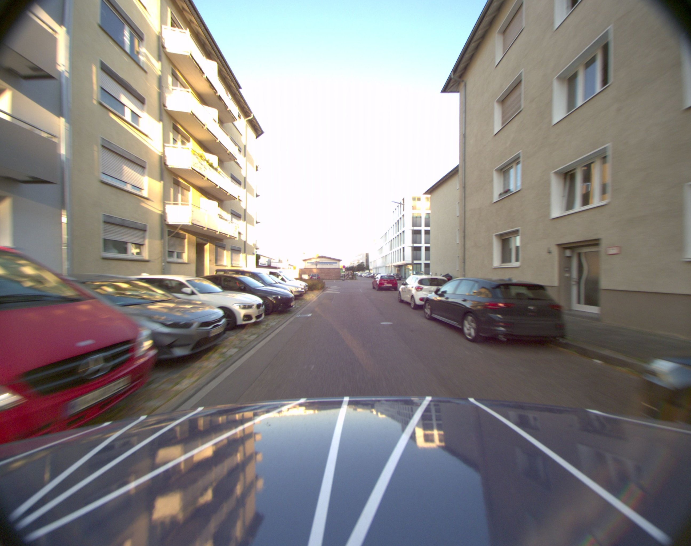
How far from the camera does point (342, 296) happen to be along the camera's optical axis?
1772 cm

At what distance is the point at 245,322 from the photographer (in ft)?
21.4

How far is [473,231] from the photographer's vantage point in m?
13.2

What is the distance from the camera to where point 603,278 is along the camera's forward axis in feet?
21.3

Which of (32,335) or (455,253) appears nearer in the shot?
(32,335)

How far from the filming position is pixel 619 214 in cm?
612

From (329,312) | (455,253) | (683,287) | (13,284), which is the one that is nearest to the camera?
(13,284)

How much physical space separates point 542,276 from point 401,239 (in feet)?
155

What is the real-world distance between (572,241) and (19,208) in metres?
15.7

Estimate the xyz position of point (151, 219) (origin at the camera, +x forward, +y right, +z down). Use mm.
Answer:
(11129, -8949, -2567)

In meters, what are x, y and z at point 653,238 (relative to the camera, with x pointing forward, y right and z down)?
(5.44, 6.87, -0.83)

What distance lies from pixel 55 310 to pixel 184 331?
59.0 inches

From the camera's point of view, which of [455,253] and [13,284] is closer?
[13,284]

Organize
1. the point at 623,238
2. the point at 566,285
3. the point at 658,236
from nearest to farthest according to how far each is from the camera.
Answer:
the point at 658,236 → the point at 623,238 → the point at 566,285

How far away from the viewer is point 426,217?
4981 centimetres

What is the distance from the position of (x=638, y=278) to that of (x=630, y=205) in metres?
1.78

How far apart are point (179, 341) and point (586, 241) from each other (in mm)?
10263

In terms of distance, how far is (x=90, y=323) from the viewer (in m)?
2.75

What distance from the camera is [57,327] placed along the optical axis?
242 centimetres

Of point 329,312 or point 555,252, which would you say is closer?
point 555,252

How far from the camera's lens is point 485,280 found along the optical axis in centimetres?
1217

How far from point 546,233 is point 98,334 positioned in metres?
11.4

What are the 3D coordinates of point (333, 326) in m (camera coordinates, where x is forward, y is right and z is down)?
(7.70, -0.41, 1.60)
